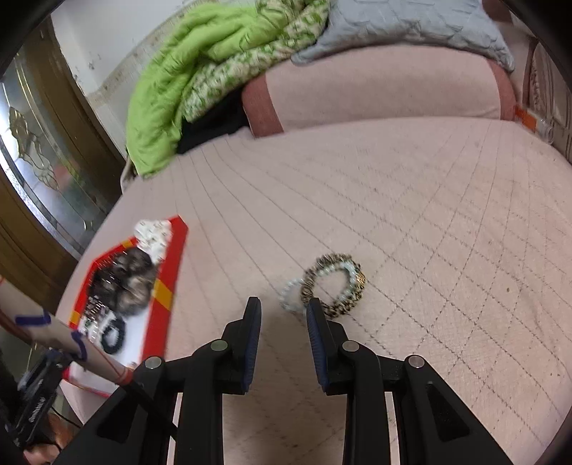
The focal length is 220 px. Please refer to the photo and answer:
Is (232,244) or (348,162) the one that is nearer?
(232,244)

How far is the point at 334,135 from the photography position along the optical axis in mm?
393

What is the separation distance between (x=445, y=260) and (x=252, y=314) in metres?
0.179

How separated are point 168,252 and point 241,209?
121mm

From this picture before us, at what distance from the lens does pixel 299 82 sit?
0.415 metres

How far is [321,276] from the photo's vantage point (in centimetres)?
20.2

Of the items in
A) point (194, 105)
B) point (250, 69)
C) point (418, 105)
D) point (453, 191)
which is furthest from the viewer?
point (194, 105)

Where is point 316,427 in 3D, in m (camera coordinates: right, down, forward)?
(0.024, 0.127, 0.114)

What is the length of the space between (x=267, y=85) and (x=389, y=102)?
0.981ft

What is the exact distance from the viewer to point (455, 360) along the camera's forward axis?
10.8 cm

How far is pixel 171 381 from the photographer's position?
6.1cm

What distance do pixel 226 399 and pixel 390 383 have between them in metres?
0.143

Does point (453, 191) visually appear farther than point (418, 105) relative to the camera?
No

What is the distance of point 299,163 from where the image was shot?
0.352m

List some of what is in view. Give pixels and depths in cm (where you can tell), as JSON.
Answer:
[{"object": "bed", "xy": [410, 200], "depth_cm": 22.3}, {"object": "pillow", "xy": [393, 89], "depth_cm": 36.0}, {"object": "loose bracelets", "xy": [332, 286]}, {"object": "grey cushion", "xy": [410, 25]}, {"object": "green quilt", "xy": [200, 72], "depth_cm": 48.0}]

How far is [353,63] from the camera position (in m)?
0.354

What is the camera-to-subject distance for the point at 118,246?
1.081 ft

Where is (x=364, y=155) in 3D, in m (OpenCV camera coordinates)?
(0.130, -0.144, 0.310)
